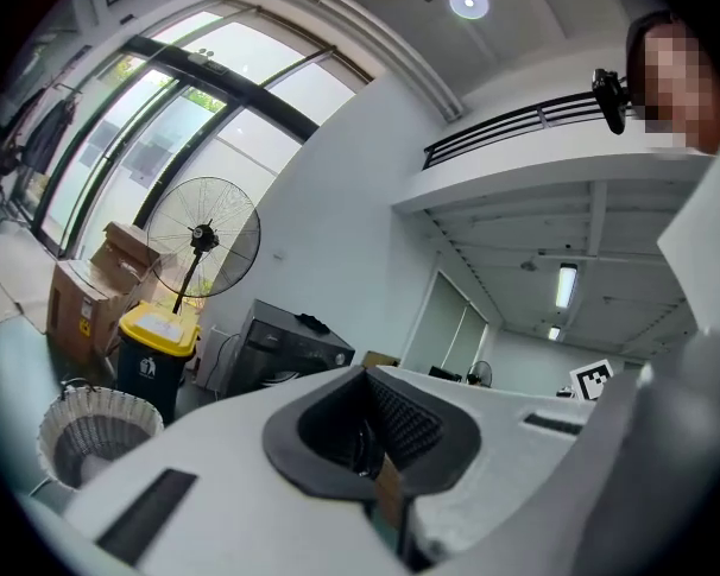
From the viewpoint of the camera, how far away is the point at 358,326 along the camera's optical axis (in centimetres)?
200.5

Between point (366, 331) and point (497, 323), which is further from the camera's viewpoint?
point (497, 323)

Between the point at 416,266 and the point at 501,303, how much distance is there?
324.4cm

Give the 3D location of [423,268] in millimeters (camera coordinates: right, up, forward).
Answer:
(926, 274, 2510)

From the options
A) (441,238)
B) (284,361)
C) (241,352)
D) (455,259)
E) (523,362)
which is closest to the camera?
(241,352)

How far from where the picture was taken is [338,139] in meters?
1.56

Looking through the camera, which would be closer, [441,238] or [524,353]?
[441,238]

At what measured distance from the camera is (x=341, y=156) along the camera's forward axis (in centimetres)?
161.7

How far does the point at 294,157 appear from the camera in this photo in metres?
1.38

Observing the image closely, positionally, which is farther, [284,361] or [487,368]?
[487,368]

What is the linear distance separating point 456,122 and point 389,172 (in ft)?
6.74

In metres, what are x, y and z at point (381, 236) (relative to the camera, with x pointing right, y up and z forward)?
(0.256, 0.598, 2.030)

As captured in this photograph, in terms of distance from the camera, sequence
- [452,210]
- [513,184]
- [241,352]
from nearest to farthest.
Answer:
[241,352]
[513,184]
[452,210]

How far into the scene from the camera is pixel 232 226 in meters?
1.06

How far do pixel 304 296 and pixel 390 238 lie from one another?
3.964ft

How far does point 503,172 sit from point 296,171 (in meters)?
1.73

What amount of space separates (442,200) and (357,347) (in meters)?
1.85

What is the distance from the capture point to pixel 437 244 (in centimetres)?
257.6

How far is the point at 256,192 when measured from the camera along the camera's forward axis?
1553 millimetres

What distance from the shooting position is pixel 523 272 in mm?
2328

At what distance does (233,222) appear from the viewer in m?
1.05

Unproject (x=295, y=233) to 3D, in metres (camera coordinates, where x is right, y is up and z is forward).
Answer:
(-0.580, 0.486, 1.511)

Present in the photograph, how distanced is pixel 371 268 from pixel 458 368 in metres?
3.91
